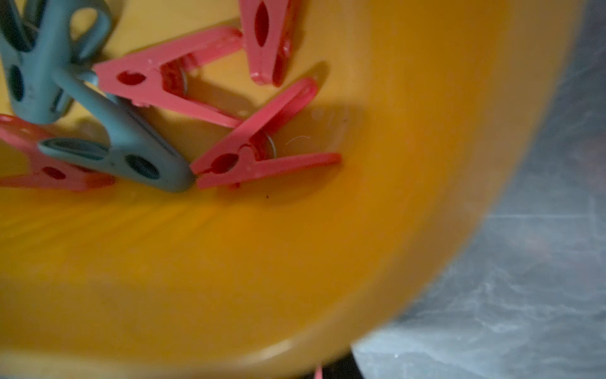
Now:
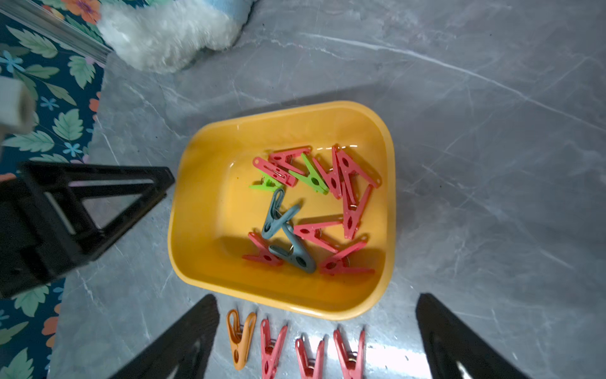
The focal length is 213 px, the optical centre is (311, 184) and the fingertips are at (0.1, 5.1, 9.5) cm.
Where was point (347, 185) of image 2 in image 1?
out of view
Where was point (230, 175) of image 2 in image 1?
out of view
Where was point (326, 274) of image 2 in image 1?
[221, 186]
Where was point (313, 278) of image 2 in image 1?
[190, 201]
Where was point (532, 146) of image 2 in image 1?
out of view
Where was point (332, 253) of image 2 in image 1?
[225, 130]
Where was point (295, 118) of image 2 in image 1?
out of view
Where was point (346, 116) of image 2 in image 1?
out of view
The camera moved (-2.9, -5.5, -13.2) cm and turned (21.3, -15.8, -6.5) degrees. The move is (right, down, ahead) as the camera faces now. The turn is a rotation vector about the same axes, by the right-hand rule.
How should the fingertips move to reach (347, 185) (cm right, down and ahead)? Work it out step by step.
Match in image 1: out of view, so can't triangulate
Estimated depth: about 22.0 cm
Right of the camera = (x - centre x) * depth / focal length = (347 - 311) * 22.0 / 213 = 3.7 cm
Down from the camera = (y - centre y) * depth / focal length = (185 - 184) * 22.0 / 213 = 0.1 cm
Offset = (right, down, depth) - fingertips = (3.7, 0.1, 22.0) - (0.1, 5.1, 9.5) = (3.6, -5.0, 12.5) cm
Would the fingertips close on that exact spot? no
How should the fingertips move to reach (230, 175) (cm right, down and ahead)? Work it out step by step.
Match in image 1: out of view, so can't triangulate
Estimated depth: about 29.9 cm
Right of the camera = (x - centre x) * depth / focal length = (230 - 311) * 29.9 / 213 = -11.4 cm
Down from the camera = (y - centre y) * depth / focal length = (175 - 184) * 29.9 / 213 = -1.3 cm
Offset = (right, down, depth) - fingertips = (-11.4, -1.3, 29.9) - (0.1, 5.1, 9.5) = (-11.5, -6.4, 20.4) cm
Would the fingertips close on that exact spot? no
